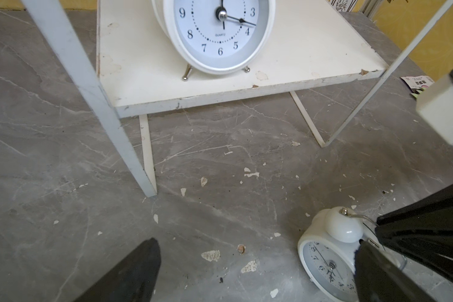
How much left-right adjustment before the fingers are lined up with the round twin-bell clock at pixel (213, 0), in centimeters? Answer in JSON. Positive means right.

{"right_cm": -2.5}

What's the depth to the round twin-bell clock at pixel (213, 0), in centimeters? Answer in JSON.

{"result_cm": 13.1}

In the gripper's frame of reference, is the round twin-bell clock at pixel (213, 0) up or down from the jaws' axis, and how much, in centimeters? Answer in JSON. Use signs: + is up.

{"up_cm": 10.2}

